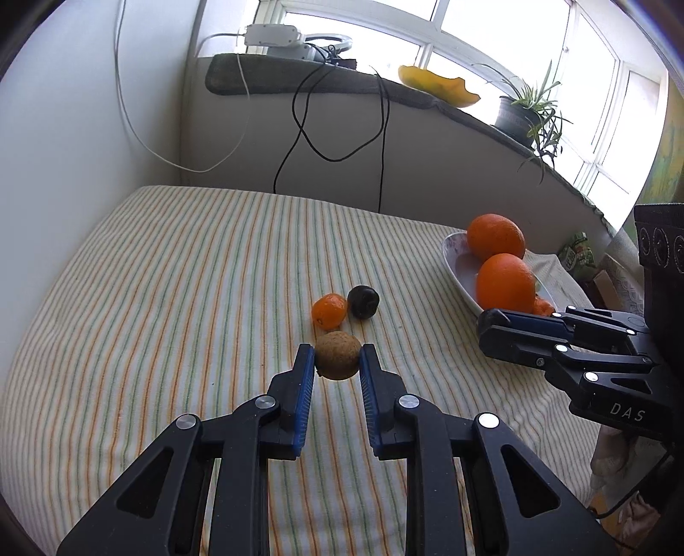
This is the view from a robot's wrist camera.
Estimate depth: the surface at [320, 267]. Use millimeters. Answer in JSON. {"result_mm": 237}
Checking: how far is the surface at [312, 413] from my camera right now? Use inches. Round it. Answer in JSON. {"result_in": 6}
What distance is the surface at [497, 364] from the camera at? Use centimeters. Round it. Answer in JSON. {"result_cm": 20}
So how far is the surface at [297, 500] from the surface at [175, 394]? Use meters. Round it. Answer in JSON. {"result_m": 0.09}
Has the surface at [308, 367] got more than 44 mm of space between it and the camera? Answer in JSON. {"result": true}
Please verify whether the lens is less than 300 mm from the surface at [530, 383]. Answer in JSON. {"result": true}
